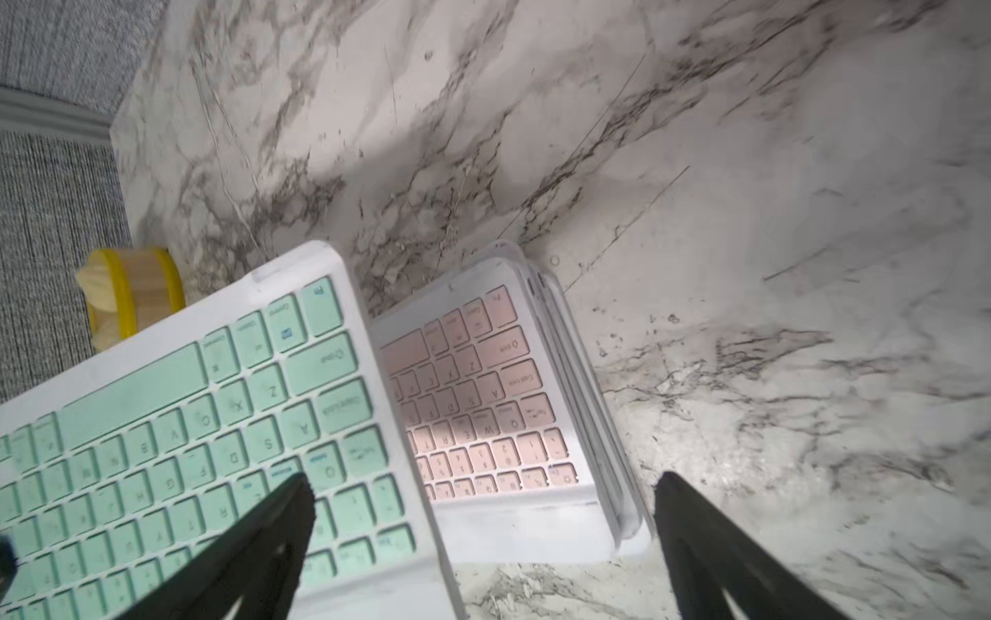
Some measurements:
### distance camera the pink keyboard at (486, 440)
1. 0.31m
2. 0.13m
3. 0.20m
4. 0.08m
3. 0.20m

